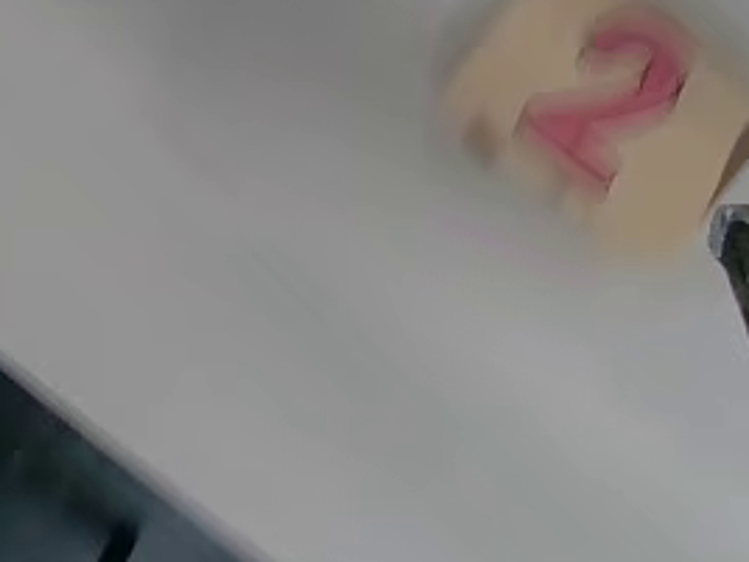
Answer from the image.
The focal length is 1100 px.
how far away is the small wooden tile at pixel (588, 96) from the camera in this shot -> 141mm.
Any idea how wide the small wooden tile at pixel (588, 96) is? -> 36mm.
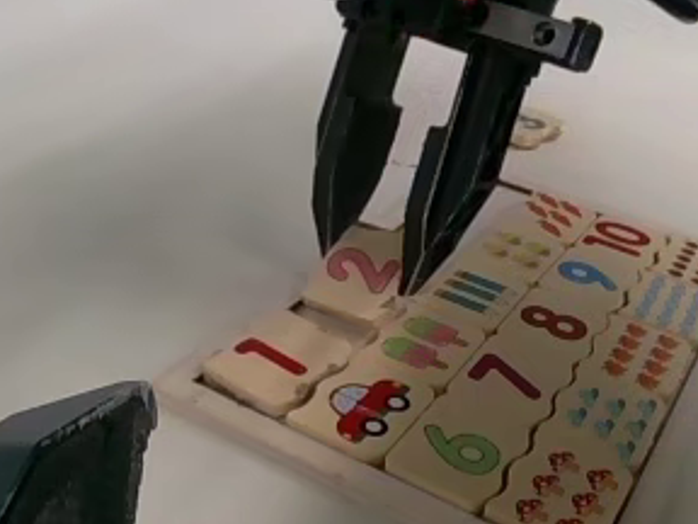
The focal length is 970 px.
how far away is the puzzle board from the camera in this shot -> 265mm.
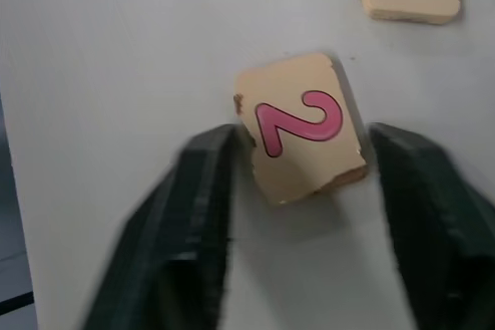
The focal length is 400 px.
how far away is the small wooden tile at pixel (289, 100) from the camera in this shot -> 102mm.
